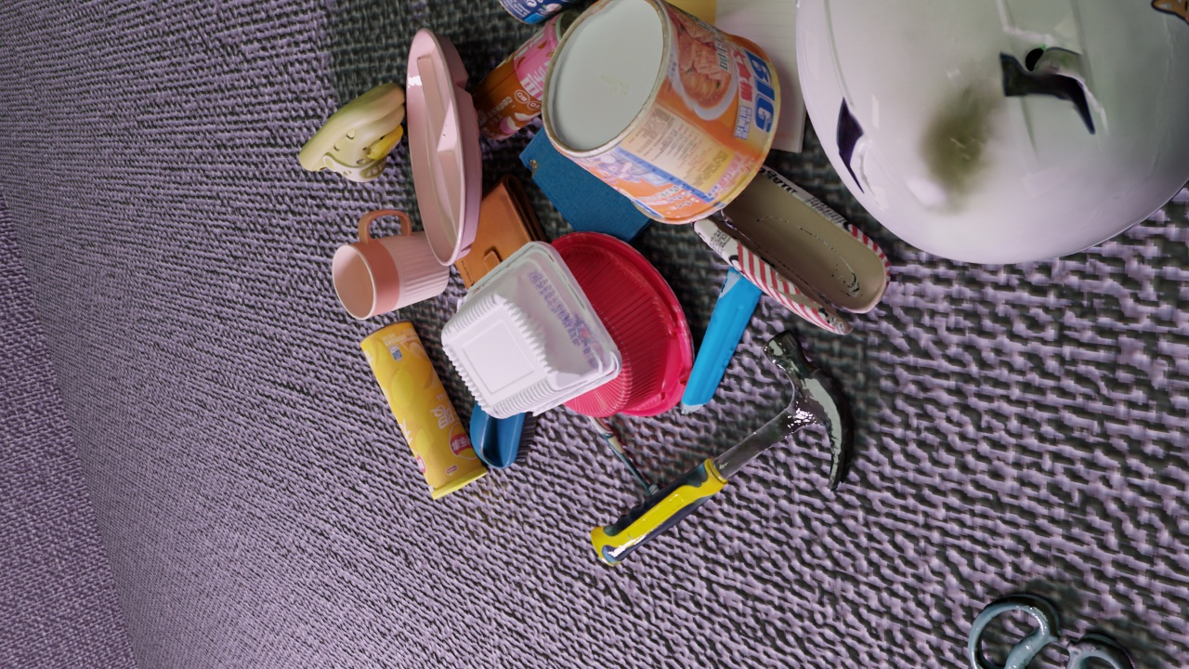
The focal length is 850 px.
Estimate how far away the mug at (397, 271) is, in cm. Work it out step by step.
Edges: (341, 303), (448, 266)
Actual span across the view ≈ 12.7 cm
Span in pixels = √((448 - 341)² + (303 - 266)²) = 113 px
Distance = focal length × actual span / span in pixels = 850 × 12.7 / 113 = 95.5 cm
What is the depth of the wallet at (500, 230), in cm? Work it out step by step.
Edges: (454, 265), (536, 215)
Actual span across the view ≈ 10.1 cm
Span in pixels = √((536 - 454)² + (265 - 215)²) = 96 px
Distance = focal length × actual span / span in pixels = 850 × 10.1 / 96 = 89.4 cm
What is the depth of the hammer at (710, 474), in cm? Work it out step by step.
Edges: (801, 346), (601, 560)
Actual span across the view ≈ 26.5 cm
Span in pixels = √((801 - 601)² + (560 - 346)²) = 293 px
Distance = focal length × actual span / span in pixels = 850 × 26.5 / 293 = 76.9 cm
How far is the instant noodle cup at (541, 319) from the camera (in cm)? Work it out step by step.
Edges: (491, 269), (574, 399)
Actual span across the view ≈ 13.7 cm
Span in pixels = √((574 - 491)² + (399 - 269)²) = 154 px
Distance = focal length × actual span / span in pixels = 850 × 13.7 / 154 = 75.6 cm
